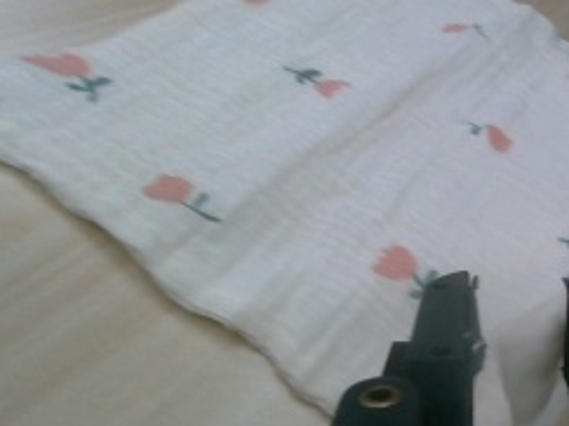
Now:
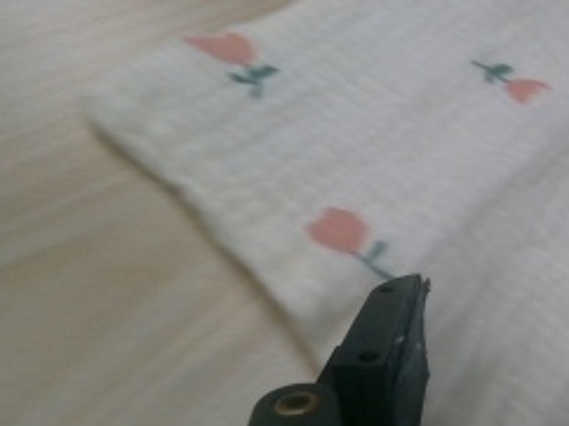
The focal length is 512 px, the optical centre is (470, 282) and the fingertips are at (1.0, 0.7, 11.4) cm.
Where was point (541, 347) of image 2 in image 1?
[343, 260]
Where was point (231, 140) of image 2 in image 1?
[72, 132]
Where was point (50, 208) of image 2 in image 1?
out of view
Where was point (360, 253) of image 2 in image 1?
[187, 202]
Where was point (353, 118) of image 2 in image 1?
[181, 114]
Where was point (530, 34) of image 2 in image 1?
[335, 46]
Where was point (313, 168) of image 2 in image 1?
[147, 150]
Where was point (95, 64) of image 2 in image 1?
out of view
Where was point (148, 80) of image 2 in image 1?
out of view
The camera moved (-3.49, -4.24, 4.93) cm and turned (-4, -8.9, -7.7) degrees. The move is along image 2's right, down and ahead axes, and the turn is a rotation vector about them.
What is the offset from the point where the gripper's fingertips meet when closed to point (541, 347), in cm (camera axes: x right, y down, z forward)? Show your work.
In image 1: (343, 260)
Lens distortion: small
Without the rotation = (343, 260) rotated by (4, 8.9, 7.7) degrees = (431, 214)
Parallax in y = 214 - 347 = -133 px
Pixels from centre = 214 - 282 = -68 px
Depth = (focal length × move down - pixels from centre × move ahead) / parallax = (512 × (-4.24) - (-68) × 4.93) / (-133) = (-2170.88 - (-335.24)) / (-133) = -1835.64 / (-133) = 13.8 cm
Right of the camera = (x - centre x) × depth / focal length = (541 - 470) × 13.8 / 512 = 1.9 cm
Down from the camera = (y - centre y) × depth / focal length = (347 - 282) × 13.8 / 512 = 1.8 cm
From the fingertips = (right, down, depth) - fingertips = (1.9, 1.8, 13.8) - (1.0, 0.7, 11.4) = (0.9, 1.1, 2.4) cm
Would closing now pinch that exact spot? no
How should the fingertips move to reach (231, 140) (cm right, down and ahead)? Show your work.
In image 1: (72, 132)
Lens distortion: small
Without the rotation = (72, 132) rotated by (4, 8.9, 7.7) degrees = (202, 65)
Parallax in y = 65 - 140 = -75 px
Pixels from centre = 65 - 282 = -217 px
Depth = (focal length × move down - pixels from centre × move ahead) / parallax = (512 × (-4.24) - (-217) × 4.93) / (-75) = (-2170.88 - (-1069.81)) / (-75) = -1101.07 / (-75) = 14.7 cm
Right of the camera = (x - centre x) × depth / focal length = (231 - 470) × 14.7 / 512 = -6.9 cm
Down from the camera = (y - centre y) × depth / focal length = (140 - 282) × 14.7 / 512 = -4.1 cm
From the fingertips = (right, down, depth) - fingertips = (-6.9, -4.1, 14.7) - (1.0, 0.7, 11.4) = (-7.9, -4.8, 3.3) cm
Would closing now pinch that exact spot? no
